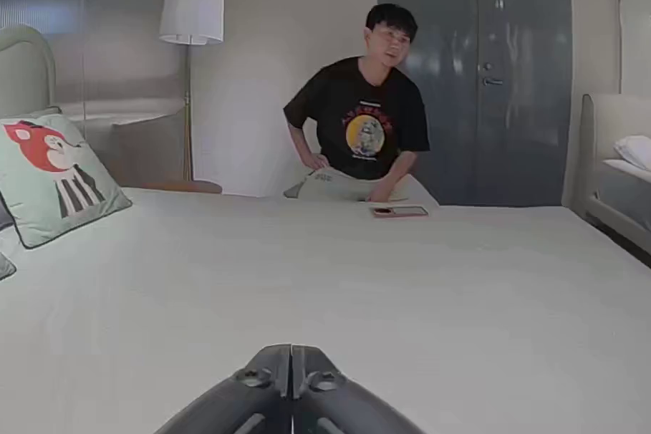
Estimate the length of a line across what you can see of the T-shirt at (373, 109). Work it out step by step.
True size ≈ 46.7 cm
Edges: (326, 156), (407, 76)
Size in pixels = √((407 − 326)² + (156 − 76)²) = 114 px
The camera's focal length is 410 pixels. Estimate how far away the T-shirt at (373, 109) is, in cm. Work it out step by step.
Distance from the camera = focal length × true size / size in pixels = 410 × 46.7 / 114 = 168.0 cm
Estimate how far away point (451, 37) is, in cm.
258.5
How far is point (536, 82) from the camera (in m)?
2.544
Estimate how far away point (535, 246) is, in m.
0.888
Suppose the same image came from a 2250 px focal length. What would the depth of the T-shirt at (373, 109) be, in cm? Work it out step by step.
Distance from the camera = focal length × true size / size in pixels = 2250 × 46.7 / 114 = 921.7 cm
